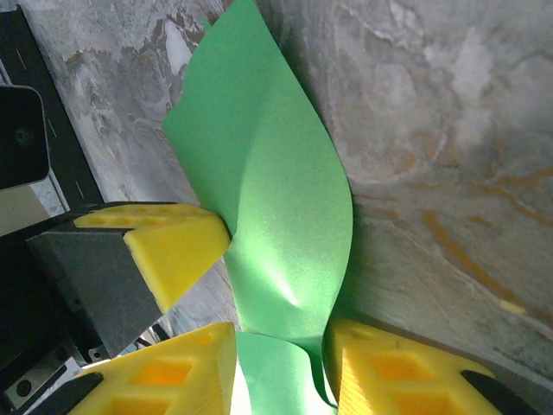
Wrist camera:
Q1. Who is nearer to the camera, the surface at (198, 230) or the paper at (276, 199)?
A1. paper at (276, 199)

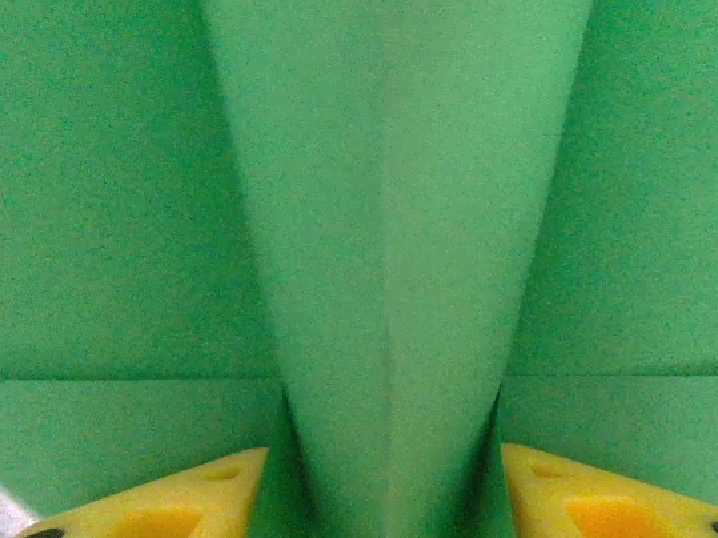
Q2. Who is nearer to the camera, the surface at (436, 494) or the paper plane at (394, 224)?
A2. paper plane at (394, 224)

